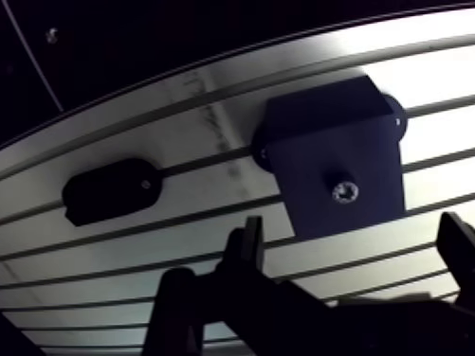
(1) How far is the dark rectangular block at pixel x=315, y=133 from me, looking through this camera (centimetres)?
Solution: 19.6 cm or so.
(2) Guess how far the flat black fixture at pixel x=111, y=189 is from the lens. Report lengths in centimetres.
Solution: Around 28.0 cm.
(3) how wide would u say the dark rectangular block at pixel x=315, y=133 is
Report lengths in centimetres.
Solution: 7.5 cm wide.
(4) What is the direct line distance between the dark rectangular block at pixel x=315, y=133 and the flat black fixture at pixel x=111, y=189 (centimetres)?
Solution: Looks like 18.6 cm.
